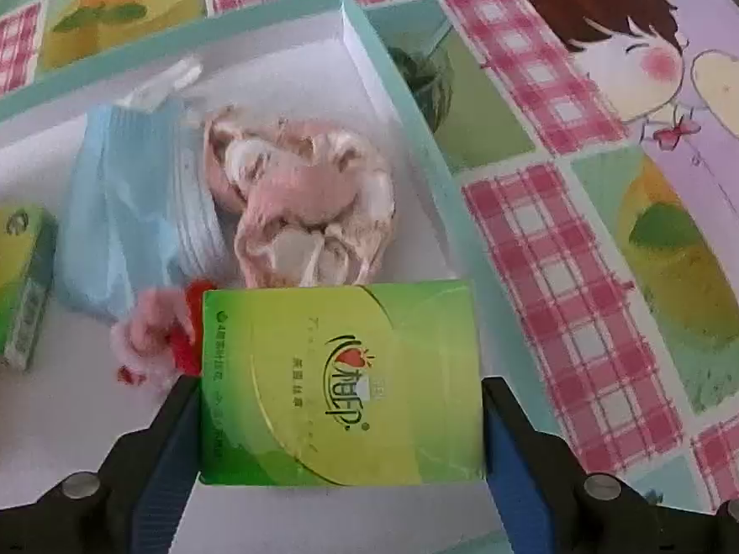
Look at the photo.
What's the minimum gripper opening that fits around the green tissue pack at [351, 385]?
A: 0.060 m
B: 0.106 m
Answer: A
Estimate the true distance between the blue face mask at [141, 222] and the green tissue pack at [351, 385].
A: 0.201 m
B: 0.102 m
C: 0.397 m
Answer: B
